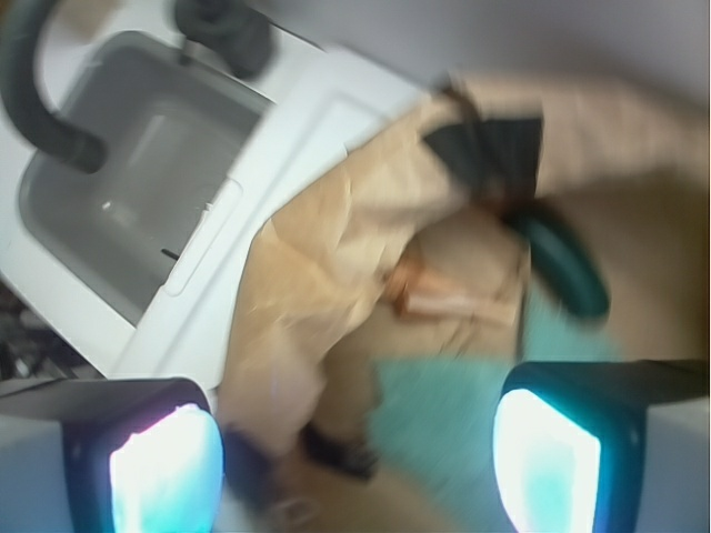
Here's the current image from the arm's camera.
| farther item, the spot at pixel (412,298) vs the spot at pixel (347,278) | The spot at pixel (412,298) |
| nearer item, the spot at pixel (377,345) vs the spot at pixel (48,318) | The spot at pixel (377,345) |
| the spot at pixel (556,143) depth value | 10.4 cm |
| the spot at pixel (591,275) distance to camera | 18.1 cm |
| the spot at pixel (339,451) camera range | 19.9 cm |
